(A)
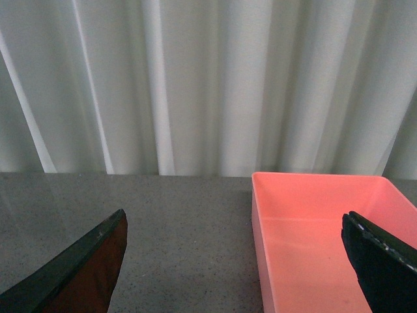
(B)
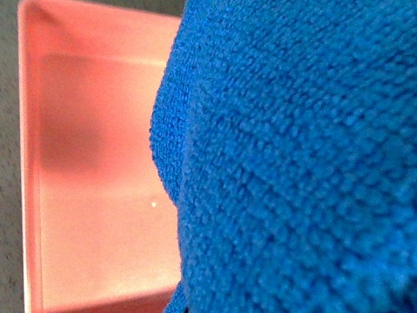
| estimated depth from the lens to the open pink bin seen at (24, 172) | 248 millimetres |
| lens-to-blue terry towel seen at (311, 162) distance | 59 millimetres |
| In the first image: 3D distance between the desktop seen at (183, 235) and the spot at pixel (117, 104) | 324 millimetres |
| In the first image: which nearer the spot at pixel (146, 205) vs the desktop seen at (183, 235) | the desktop seen at (183, 235) |
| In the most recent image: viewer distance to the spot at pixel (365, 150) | 54 millimetres |
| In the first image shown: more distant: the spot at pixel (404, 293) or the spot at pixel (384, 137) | the spot at pixel (384, 137) |
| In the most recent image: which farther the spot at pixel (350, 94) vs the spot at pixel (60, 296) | the spot at pixel (60, 296) |
